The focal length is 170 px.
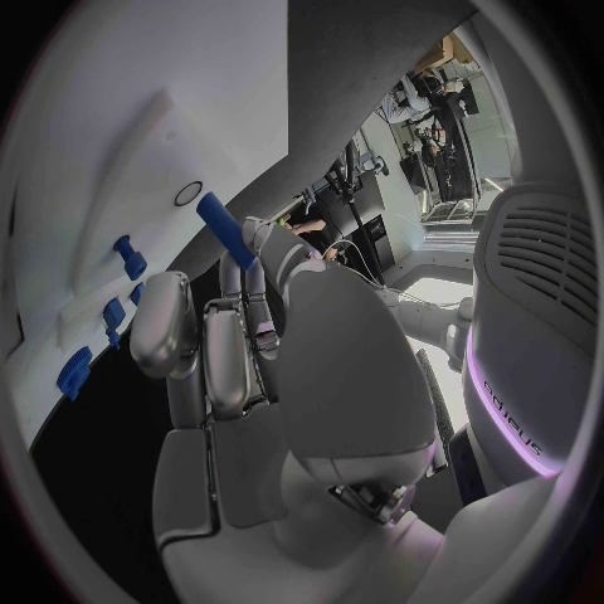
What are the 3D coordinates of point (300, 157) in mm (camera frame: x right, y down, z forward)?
(2, -181, 229)

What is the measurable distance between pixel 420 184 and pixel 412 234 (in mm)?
876

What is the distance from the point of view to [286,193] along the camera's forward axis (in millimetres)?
427

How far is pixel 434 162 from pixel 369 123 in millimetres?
1193

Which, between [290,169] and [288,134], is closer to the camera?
[288,134]

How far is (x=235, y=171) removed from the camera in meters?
0.12

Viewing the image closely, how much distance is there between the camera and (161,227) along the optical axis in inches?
3.75

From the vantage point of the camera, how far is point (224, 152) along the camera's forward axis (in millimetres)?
89

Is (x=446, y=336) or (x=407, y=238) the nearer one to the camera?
(x=446, y=336)

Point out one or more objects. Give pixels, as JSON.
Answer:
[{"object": "blue peg", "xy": [227, 230]}]

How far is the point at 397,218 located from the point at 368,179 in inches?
76.91

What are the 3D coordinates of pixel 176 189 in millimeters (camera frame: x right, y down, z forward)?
(-73, -54, 77)

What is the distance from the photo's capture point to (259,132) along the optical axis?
98 millimetres

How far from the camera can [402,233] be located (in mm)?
2861

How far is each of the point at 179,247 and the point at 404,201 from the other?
11.456ft

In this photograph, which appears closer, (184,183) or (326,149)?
(184,183)

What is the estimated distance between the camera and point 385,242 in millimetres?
2973

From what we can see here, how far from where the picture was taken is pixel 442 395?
0.44 metres
